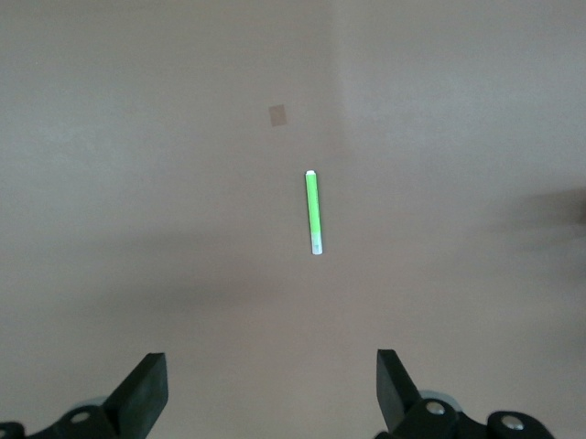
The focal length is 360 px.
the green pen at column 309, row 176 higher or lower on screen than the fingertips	higher
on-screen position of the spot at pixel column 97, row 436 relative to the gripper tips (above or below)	below
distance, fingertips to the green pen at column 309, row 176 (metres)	0.41
